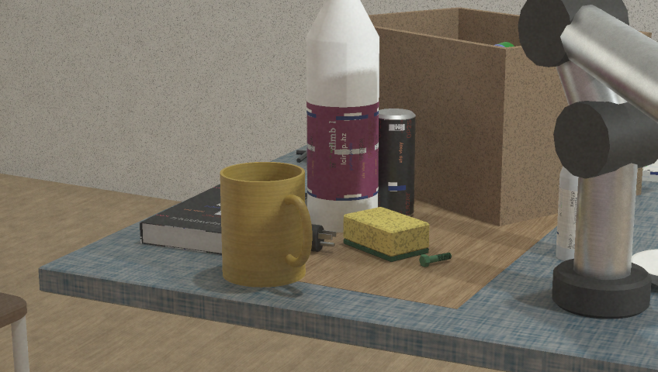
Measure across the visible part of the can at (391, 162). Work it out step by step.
Real span ≈ 4.5 cm
Endpoints: (379, 162), (414, 162)
Apparent span = 414 - 379 = 35 px
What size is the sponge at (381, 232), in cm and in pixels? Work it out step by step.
Real span ≈ 10.5 cm
Endpoints: (344, 220), (428, 248)
Apparent span = sqrt((428 - 344)^2 + (248 - 220)^2) = 89 px
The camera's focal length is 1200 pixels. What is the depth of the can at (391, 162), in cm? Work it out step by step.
Distance from the camera = focal length * real span / apparent span = 1200 * 4.5 / 35 = 154.3 cm
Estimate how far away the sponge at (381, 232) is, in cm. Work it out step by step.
Distance from the camera = focal length * real span / apparent span = 1200 * 10.5 / 89 = 141.6 cm
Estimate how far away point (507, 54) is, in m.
1.431
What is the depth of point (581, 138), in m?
1.152
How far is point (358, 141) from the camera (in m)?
1.434
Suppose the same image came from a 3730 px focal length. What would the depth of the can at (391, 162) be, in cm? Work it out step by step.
Distance from the camera = focal length * real span / apparent span = 3730 * 4.5 / 35 = 479.6 cm
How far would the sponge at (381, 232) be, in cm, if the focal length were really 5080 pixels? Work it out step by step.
Distance from the camera = focal length * real span / apparent span = 5080 * 10.5 / 89 = 599.3 cm
